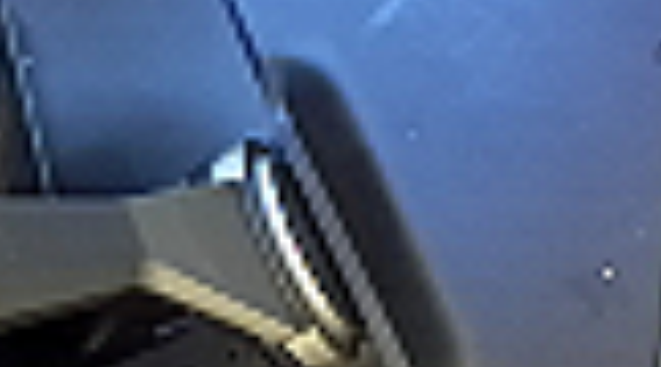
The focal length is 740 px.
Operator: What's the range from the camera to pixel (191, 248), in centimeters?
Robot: About 30.4 centimetres.
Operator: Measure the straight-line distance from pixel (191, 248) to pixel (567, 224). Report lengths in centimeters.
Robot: About 19.4 centimetres.
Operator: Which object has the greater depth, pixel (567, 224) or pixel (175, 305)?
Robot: Pixel (567, 224).
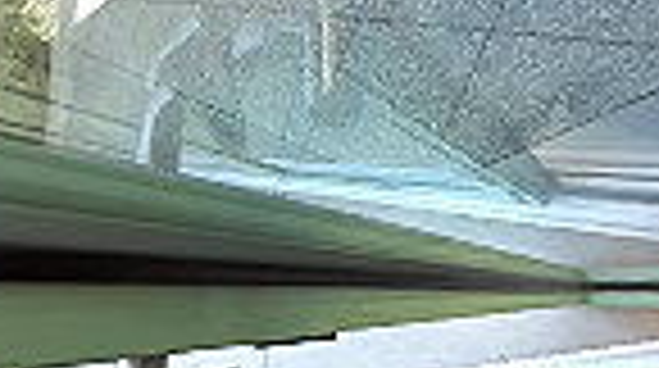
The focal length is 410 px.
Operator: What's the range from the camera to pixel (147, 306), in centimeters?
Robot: About 18.2 centimetres.
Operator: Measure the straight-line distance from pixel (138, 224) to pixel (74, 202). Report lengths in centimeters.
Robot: About 2.9 centimetres.
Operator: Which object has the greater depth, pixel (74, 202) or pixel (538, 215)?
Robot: Pixel (538, 215).
